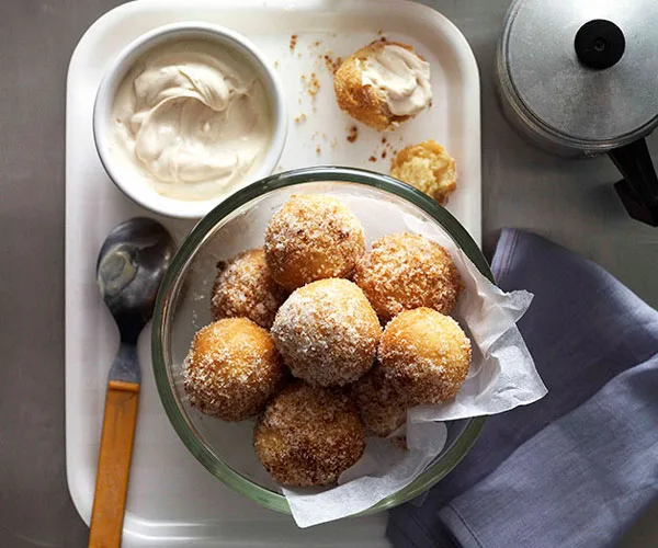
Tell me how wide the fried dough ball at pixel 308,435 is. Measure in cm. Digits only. 5.5
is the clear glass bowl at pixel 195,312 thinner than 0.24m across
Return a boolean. true
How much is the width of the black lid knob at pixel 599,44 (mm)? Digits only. 27
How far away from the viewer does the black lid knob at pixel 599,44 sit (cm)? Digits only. 70.0
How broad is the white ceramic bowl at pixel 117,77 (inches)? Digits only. 4.2
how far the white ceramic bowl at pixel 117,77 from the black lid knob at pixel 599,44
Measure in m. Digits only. 0.264
